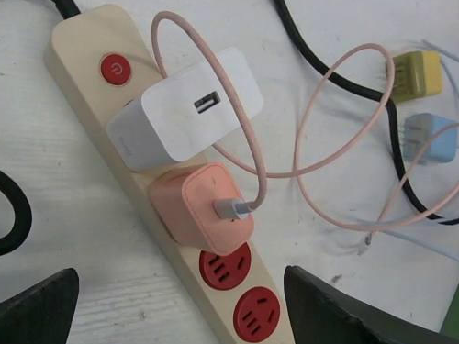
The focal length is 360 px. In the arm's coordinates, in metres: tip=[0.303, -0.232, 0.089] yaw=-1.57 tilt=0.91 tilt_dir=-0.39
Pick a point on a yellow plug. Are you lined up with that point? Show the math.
Yellow plug: pixel (419, 72)
Where the gripper would land if lowered vertically: (128, 250)
Error right in the picture ~ 0.256 m
Error up in the picture ~ 0.146 m
Picture right, in the arm's axes = (cos(yaw), sin(yaw)) = (cos(-1.57), sin(-1.57)) = (0.001, -1.000)
Picture up, in the arm's axes = (-sin(yaw), cos(yaw)) = (1.000, 0.001)
Move = error right * picture right + error up * picture up = 0.256 * (0.001, -1.000) + 0.146 * (1.000, 0.001) = (0.146, -0.256) m
Goal = tip + move = (0.303, -0.232) + (0.146, -0.256) = (0.449, -0.488) m
Length of the move = sqrt(0.146**2 + (-0.256)**2) = 0.295 m
Lined up (within 0.02 m)? 0.295 >= 0.02, so no
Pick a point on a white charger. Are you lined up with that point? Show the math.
White charger: pixel (182, 115)
Where the gripper would land if lowered vertically: (128, 250)
Error right in the picture ~ -0.002 m
Error up in the picture ~ 0.064 m
Picture right, in the arm's axes = (cos(yaw), sin(yaw)) = (cos(-1.57), sin(-1.57)) = (0.001, -1.000)
Picture up, in the arm's axes = (-sin(yaw), cos(yaw)) = (1.000, 0.001)
Move = error right * picture right + error up * picture up = -0.002 * (0.001, -1.000) + 0.064 * (1.000, 0.001) = (0.064, 0.002) m
Goal = tip + move = (0.303, -0.232) + (0.064, 0.002) = (0.367, -0.230) m
Length of the move = sqrt(0.064**2 + 0.002**2) = 0.064 m
Lined up (within 0.02 m)? 0.064 >= 0.02, so no
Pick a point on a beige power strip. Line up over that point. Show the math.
Beige power strip: pixel (105, 31)
Where the gripper would land if lowered vertically: (128, 250)
Error right in the picture ~ -0.020 m
Error up in the picture ~ 0.117 m
Picture right, in the arm's axes = (cos(yaw), sin(yaw)) = (cos(-1.57), sin(-1.57)) = (0.001, -1.000)
Picture up, in the arm's axes = (-sin(yaw), cos(yaw)) = (1.000, 0.001)
Move = error right * picture right + error up * picture up = -0.020 * (0.001, -1.000) + 0.117 * (1.000, 0.001) = (0.117, 0.020) m
Goal = tip + move = (0.303, -0.232) + (0.117, 0.020) = (0.420, -0.212) m
Length of the move = sqrt(0.117**2 + 0.020**2) = 0.119 m
Lined up already (within 0.02 m)? 0.119 >= 0.02, so no
